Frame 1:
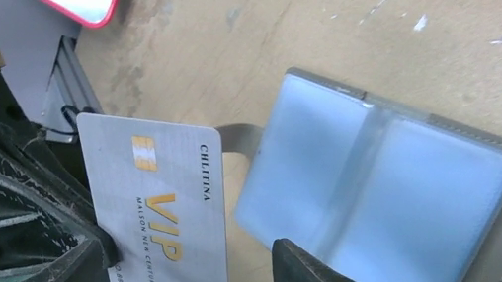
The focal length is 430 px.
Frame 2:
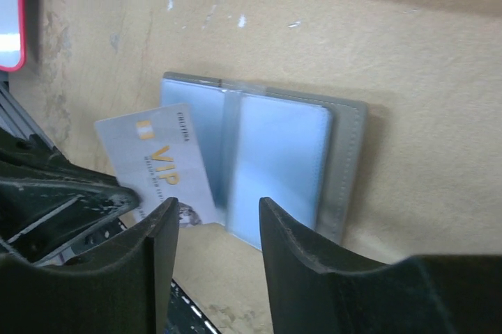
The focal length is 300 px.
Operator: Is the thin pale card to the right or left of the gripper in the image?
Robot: left
